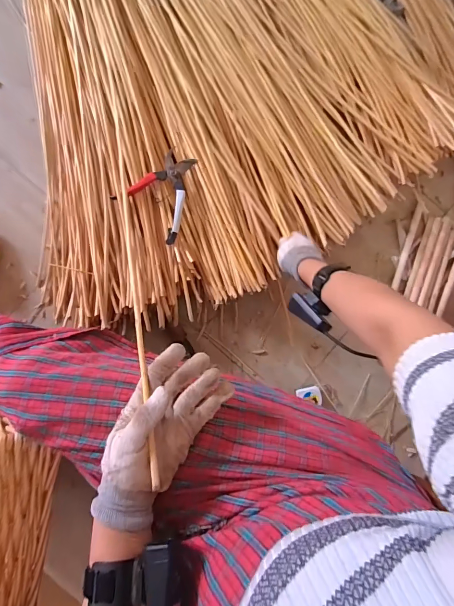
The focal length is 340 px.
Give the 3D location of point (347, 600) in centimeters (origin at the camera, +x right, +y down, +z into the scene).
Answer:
(6.6, 16.2, 20.1)

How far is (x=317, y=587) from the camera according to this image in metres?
0.21

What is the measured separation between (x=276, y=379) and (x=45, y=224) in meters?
0.63

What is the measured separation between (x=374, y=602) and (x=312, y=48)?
915mm

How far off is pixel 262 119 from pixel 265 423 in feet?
2.02

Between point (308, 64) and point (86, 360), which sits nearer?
point (86, 360)

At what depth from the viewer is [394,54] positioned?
0.73 meters

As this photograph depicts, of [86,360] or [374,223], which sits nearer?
[86,360]

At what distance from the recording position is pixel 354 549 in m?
0.22

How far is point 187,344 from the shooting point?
2.479ft

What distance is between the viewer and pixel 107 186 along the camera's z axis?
676 millimetres

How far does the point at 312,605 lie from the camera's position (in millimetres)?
211

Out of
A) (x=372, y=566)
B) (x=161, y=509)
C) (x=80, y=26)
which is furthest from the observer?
(x=80, y=26)

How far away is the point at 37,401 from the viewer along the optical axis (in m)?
0.40

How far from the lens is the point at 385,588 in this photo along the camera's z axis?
0.640 ft

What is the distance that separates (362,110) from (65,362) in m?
0.79

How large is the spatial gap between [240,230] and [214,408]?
1.329ft

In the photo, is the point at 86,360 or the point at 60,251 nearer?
the point at 86,360

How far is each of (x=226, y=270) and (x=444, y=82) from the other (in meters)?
0.75

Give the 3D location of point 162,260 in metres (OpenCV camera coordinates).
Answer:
(-0.134, -0.089, 0.688)

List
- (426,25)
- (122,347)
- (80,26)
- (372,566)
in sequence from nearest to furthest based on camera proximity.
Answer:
(372,566)
(122,347)
(80,26)
(426,25)

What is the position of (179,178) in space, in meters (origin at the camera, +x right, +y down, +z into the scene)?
(-0.096, -0.254, 0.667)

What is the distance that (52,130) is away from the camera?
0.70 meters
